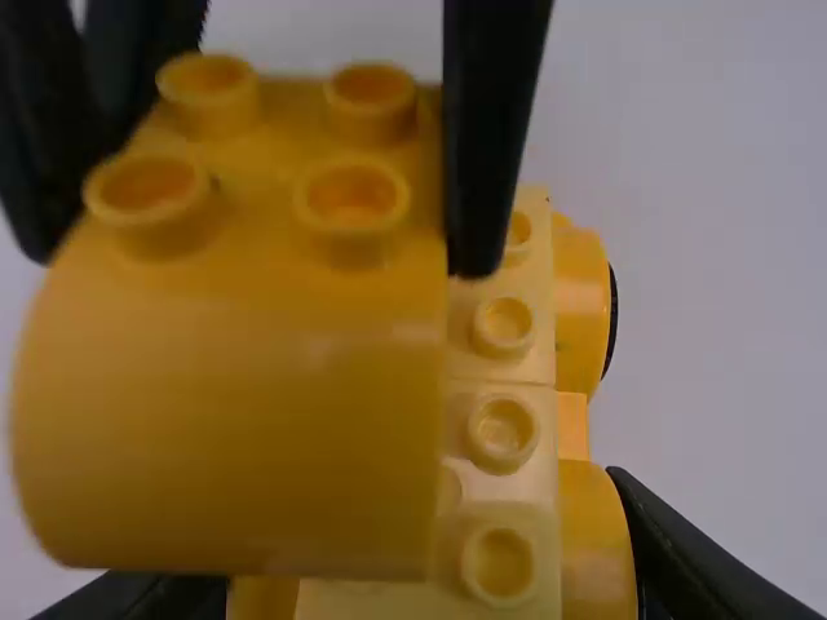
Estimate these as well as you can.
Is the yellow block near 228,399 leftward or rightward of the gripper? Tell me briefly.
left

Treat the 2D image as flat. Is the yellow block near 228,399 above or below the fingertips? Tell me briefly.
The yellow block near 228,399 appears above the fingertips in the 2D image.

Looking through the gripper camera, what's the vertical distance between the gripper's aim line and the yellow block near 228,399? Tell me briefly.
Estimate: 2.0 inches up.

